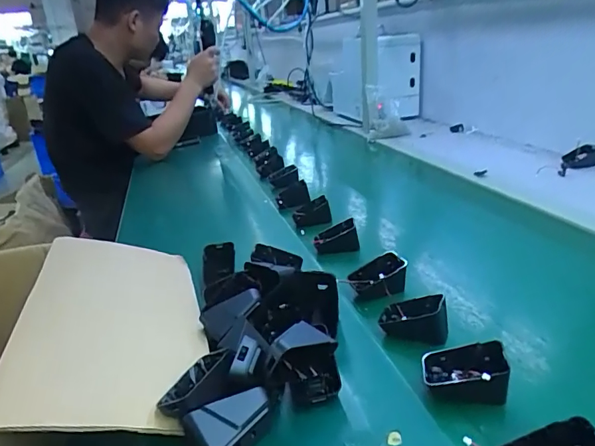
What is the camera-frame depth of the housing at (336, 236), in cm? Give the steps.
Edges: (313, 242), (357, 234)
Actual size across the line of sight ≈ 6.7 cm
Size in the image = √((357 − 313)² + (242 − 234)²) = 45 px
Focal length ≈ 450 px
Distance from the camera = focal length × actual size / size in the image = 450 × 6.7 / 45 = 67.0 cm
